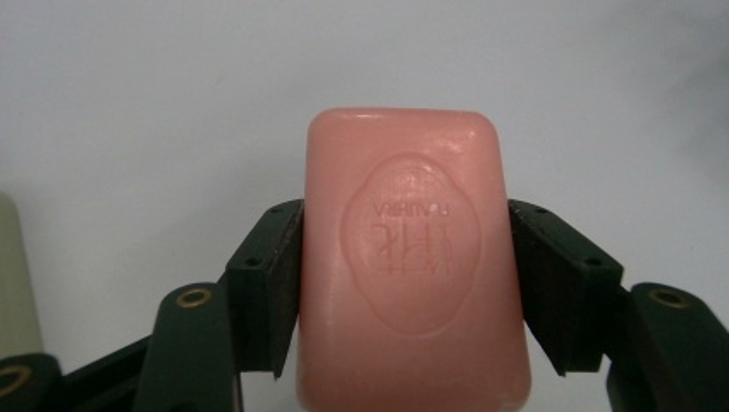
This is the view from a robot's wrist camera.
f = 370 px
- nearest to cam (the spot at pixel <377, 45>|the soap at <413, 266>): the soap at <413, 266>
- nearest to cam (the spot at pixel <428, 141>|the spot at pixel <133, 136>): the spot at pixel <428, 141>
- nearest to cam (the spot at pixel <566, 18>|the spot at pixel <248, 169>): the spot at pixel <248, 169>
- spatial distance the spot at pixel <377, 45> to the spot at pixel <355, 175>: 168 mm
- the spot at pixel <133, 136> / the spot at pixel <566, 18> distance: 272 mm
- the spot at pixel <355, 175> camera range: 78 mm
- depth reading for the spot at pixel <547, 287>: 74 mm
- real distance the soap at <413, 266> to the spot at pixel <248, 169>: 127 mm
